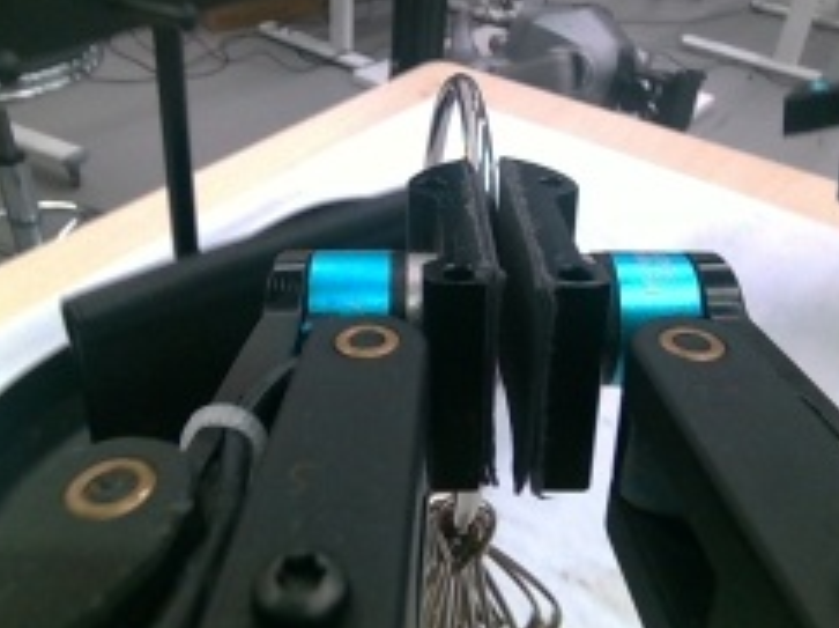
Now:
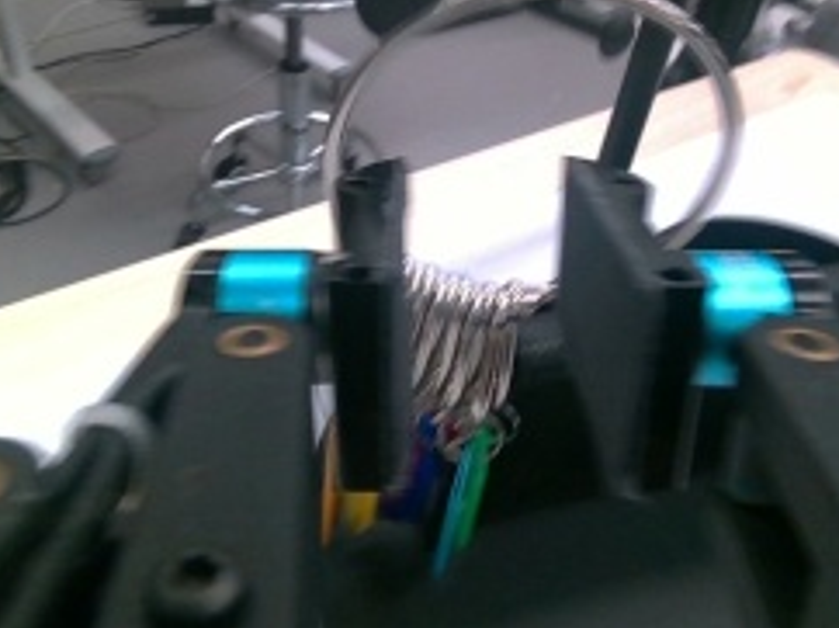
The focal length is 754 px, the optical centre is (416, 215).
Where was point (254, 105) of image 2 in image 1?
out of view
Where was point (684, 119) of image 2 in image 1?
[331, 135]
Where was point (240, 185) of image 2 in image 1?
out of view
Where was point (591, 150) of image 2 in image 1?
[248, 176]
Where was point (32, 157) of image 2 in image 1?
out of view
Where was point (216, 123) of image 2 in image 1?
out of view
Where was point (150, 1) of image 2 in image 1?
out of view
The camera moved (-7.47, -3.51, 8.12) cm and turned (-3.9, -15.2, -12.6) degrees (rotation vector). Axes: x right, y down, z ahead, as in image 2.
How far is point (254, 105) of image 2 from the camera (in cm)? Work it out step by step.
Same point in image 1: out of view, so can't triangulate
Depth by eye ≈ 169.6 cm
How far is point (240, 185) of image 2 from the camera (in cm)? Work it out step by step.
Same point in image 1: out of view, so can't triangulate
Depth by eye ≈ 135.7 cm
